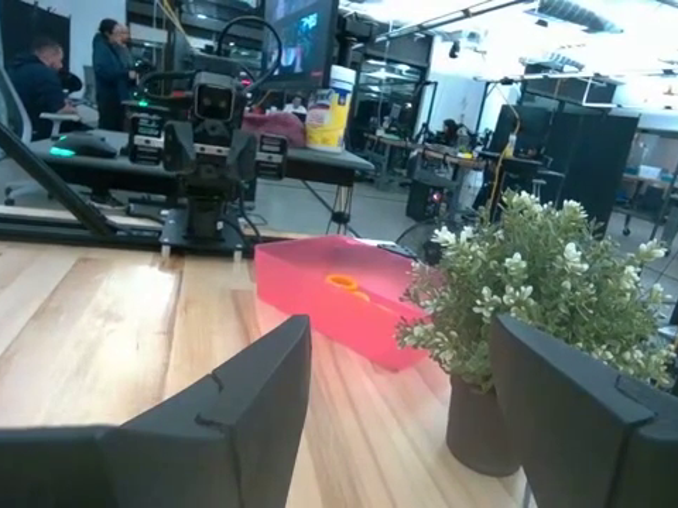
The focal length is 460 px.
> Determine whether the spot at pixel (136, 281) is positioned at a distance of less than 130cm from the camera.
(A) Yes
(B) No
A
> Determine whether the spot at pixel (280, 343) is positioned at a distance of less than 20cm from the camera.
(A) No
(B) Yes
B
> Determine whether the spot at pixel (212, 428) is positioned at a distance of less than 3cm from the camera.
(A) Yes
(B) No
B
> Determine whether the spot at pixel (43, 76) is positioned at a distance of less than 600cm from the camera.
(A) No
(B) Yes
B
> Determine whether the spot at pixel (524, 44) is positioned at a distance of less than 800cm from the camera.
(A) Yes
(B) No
A
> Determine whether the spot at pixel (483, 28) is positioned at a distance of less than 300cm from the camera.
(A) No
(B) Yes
A
